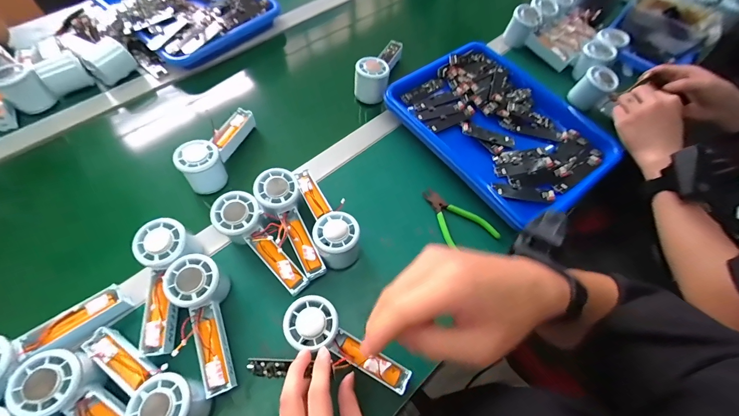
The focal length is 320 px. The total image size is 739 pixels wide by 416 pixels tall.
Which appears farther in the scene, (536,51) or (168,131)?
(168,131)

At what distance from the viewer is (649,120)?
49.0 centimetres

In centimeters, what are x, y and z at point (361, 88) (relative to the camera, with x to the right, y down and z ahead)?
(-1.4, -21.1, 56.3)

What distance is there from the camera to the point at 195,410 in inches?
12.91

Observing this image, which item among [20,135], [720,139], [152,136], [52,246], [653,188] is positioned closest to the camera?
[653,188]

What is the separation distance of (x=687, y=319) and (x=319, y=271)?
0.36 m

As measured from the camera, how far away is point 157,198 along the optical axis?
93.2 cm

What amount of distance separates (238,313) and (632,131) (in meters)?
0.67

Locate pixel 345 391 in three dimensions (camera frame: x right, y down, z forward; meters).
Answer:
(-0.024, 0.184, 0.320)

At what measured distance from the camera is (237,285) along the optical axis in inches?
16.42

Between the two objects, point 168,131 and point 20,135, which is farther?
point 168,131

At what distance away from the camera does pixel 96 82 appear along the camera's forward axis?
0.57 metres

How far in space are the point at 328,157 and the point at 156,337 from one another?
31.4cm

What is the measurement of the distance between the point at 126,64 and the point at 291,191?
1.373ft

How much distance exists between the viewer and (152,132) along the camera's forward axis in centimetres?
133.1

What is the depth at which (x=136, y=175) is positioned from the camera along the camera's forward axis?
0.89 metres

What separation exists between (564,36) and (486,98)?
24.8cm

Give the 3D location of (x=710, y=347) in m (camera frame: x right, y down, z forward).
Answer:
(0.248, 0.102, 0.233)

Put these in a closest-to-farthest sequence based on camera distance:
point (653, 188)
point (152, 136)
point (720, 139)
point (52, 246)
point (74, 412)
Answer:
point (74, 412) → point (653, 188) → point (720, 139) → point (52, 246) → point (152, 136)

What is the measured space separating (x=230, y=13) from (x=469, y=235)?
0.61 metres

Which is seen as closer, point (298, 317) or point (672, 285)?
point (298, 317)

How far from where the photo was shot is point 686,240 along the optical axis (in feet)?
1.42

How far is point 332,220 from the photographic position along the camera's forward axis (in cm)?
40.4
